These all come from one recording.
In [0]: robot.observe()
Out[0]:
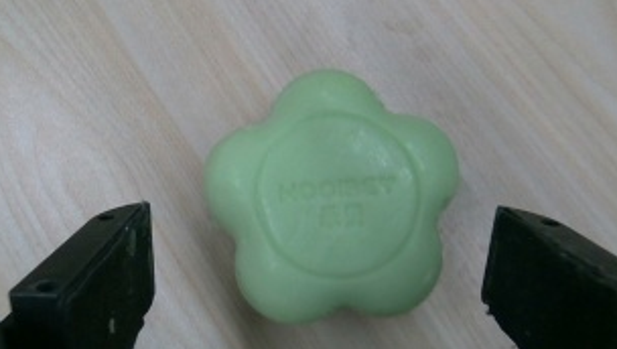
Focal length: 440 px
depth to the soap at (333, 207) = 4 inches
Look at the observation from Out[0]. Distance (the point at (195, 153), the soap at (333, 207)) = 2 inches
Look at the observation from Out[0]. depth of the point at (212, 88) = 6 inches
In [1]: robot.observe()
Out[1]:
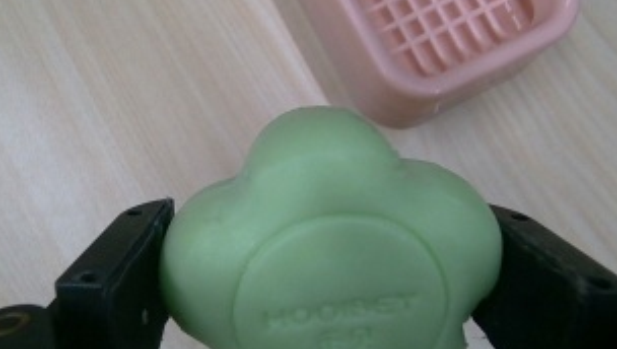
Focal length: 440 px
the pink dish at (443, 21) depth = 7 inches
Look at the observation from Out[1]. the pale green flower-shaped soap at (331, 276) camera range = 3 inches
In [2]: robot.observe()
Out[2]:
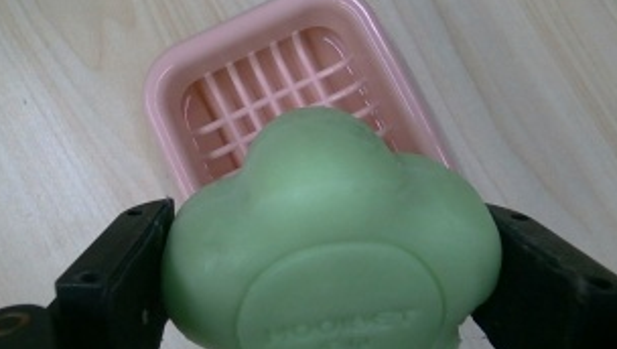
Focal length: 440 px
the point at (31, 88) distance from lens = 7 inches
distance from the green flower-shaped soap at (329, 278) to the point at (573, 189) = 6 inches
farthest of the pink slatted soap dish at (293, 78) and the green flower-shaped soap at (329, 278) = the pink slatted soap dish
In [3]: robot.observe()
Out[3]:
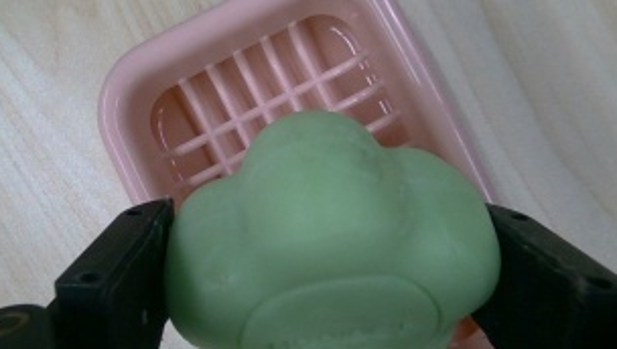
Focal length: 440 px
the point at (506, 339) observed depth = 3 inches
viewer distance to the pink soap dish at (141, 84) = 4 inches
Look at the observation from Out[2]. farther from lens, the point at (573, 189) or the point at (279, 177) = the point at (573, 189)
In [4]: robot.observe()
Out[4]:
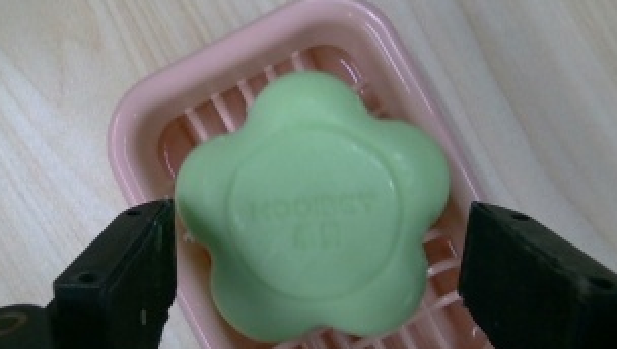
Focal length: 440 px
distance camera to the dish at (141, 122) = 5 inches
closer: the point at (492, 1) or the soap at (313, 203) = the soap at (313, 203)
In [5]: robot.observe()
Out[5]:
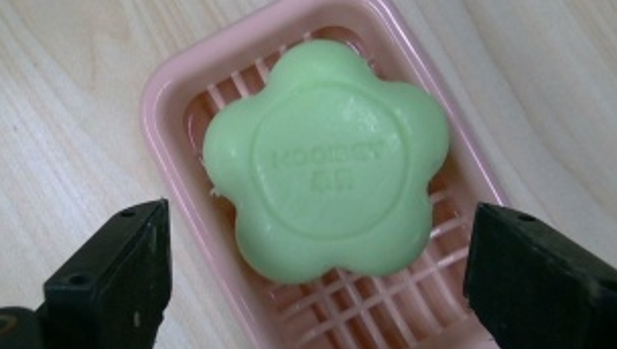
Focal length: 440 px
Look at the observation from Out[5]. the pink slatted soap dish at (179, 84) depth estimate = 5 inches
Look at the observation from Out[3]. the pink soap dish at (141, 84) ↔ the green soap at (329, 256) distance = 3 inches
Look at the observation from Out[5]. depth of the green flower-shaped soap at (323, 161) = 4 inches
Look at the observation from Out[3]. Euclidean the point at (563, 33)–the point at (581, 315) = 5 inches
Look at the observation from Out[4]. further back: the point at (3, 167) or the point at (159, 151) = the point at (3, 167)
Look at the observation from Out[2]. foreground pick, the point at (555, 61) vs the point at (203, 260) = the point at (203, 260)
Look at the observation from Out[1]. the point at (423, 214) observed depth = 3 inches
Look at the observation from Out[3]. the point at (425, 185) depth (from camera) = 3 inches
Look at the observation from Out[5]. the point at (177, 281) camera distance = 6 inches
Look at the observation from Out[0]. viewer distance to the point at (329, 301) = 4 inches
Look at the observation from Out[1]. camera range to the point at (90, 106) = 7 inches
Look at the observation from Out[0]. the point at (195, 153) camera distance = 5 inches
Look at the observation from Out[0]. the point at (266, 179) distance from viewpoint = 4 inches
